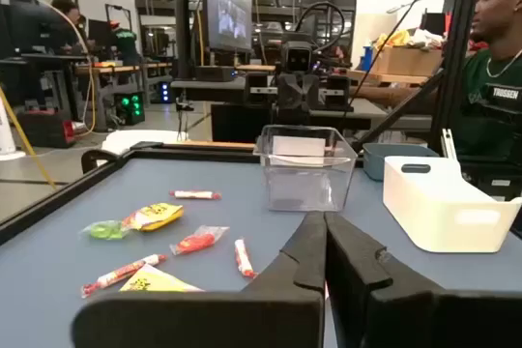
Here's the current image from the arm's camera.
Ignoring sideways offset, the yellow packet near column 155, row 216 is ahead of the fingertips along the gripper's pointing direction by 31 cm.
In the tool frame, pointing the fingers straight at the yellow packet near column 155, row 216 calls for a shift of 21 cm to the left and 15 cm down.
